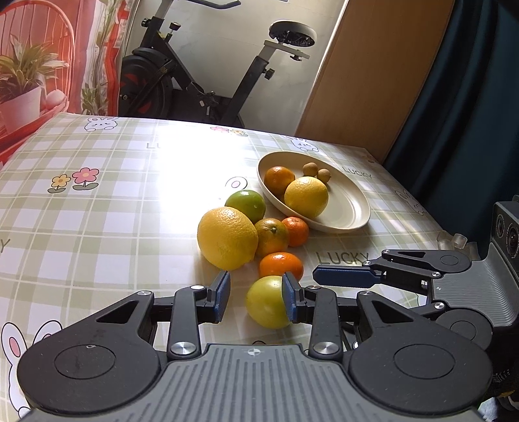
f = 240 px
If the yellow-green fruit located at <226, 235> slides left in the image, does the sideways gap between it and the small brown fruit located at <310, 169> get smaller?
no

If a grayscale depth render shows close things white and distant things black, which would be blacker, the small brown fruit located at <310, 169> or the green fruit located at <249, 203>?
the small brown fruit

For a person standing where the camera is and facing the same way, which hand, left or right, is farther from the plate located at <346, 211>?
left

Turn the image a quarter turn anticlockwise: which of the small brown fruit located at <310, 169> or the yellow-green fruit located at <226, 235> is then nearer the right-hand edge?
the yellow-green fruit

